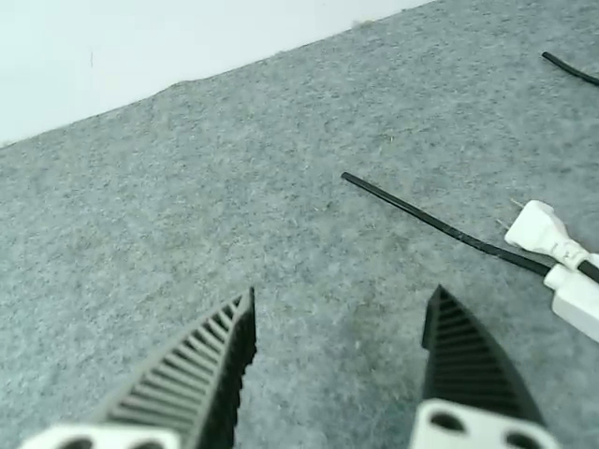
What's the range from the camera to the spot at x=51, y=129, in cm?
43.7 centimeters
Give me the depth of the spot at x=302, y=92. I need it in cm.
35.9 centimeters
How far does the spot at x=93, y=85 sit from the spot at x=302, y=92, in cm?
21.2 centimeters
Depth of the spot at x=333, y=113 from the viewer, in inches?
12.9 inches
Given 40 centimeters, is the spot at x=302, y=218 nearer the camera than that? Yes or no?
Yes
